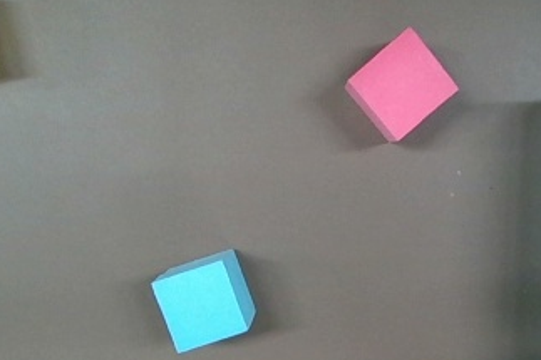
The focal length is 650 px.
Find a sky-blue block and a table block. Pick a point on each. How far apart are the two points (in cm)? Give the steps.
Sky-blue block: at (203, 293), depth ≈ 49.5 cm
Table block: at (404, 82), depth ≈ 47.8 cm
Difference across the image ≈ 21.8 cm
Depth difference = 49.5 - 47.8 = 1.7 cm
Total distance = √(difference across the image² + depth difference²) = √(21.8² + 1.7²) = 21.9 cm
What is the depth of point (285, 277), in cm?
55.6
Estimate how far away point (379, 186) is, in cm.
54.6
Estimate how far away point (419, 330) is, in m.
0.566
